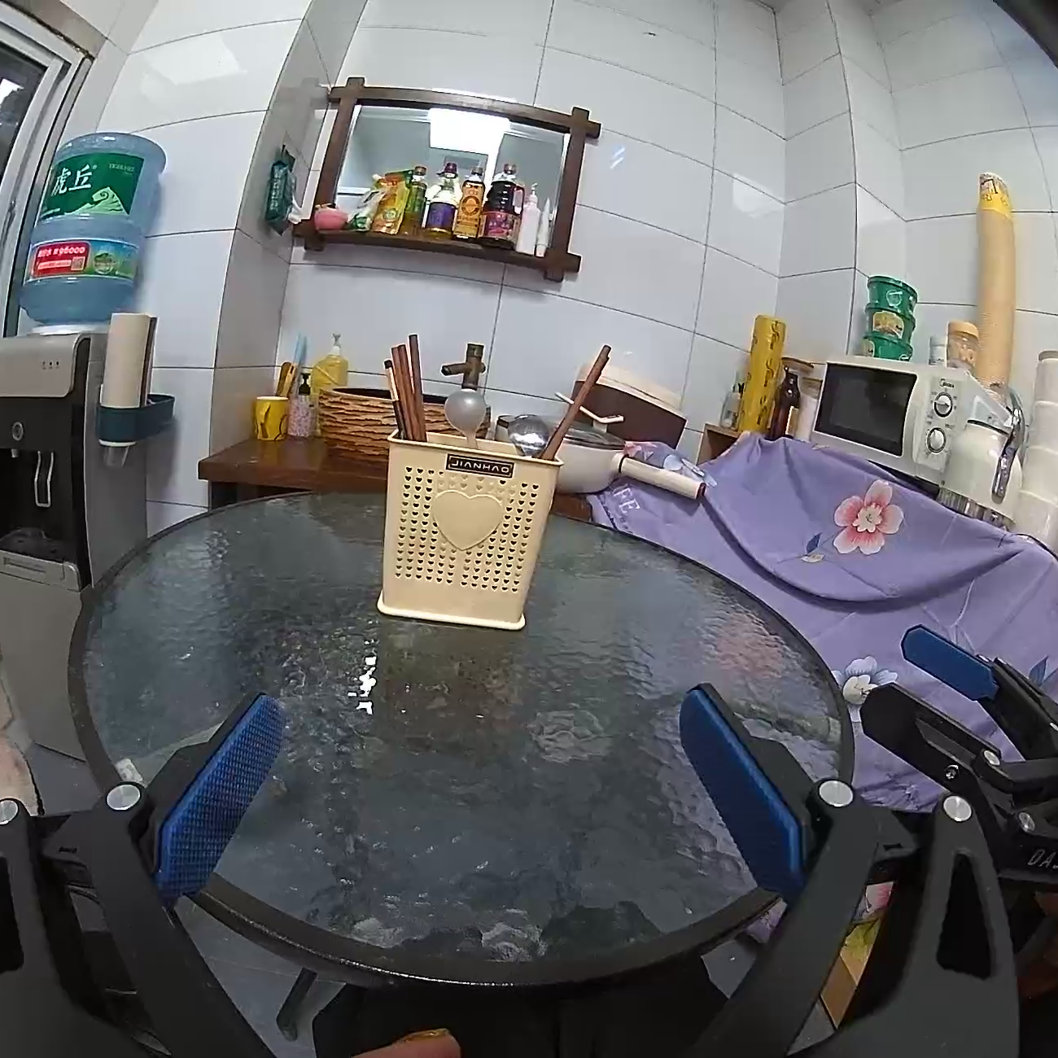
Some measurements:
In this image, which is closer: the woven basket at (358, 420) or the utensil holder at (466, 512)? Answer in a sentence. Between the utensil holder at (466, 512) and the woven basket at (358, 420), the nearer to the camera turns out to be the utensil holder.
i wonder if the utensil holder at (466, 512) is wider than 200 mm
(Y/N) N
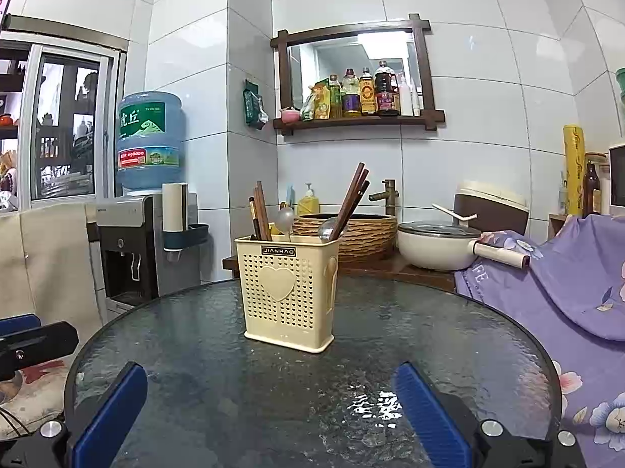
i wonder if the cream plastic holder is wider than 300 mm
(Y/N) N
